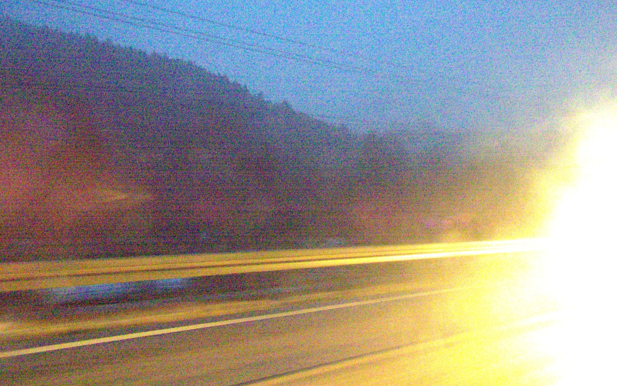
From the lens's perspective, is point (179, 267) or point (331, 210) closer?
point (179, 267)

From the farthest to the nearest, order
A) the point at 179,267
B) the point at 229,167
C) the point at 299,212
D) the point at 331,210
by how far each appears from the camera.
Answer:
the point at 299,212, the point at 331,210, the point at 229,167, the point at 179,267

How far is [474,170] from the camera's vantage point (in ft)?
108

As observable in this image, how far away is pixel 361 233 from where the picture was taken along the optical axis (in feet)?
75.2

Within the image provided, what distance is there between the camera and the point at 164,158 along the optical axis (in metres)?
18.1

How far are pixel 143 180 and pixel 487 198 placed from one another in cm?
2785

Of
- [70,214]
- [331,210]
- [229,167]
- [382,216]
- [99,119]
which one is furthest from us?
[99,119]

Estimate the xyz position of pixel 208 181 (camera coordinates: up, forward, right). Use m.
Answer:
(0.56, 18.97, -5.23)

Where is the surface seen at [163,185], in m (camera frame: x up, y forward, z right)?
(0.35, 18.90, -7.49)

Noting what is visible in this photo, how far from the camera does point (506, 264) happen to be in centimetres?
1181

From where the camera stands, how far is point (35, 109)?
14.7 m

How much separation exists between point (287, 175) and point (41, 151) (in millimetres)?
27570

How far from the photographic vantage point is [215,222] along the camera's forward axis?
60.5 ft

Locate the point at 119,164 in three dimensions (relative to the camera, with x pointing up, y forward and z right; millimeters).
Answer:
(1312, 17797, -9200)

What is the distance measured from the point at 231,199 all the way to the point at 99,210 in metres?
6.20

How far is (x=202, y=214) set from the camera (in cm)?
1796

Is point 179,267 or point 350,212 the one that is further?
point 350,212

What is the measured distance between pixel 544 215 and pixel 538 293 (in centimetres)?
3361

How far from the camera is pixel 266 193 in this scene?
19989mm

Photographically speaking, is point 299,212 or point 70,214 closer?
point 70,214

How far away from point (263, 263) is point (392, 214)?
20.4 meters

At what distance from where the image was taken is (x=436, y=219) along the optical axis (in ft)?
89.3

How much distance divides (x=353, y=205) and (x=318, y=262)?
17.8 meters
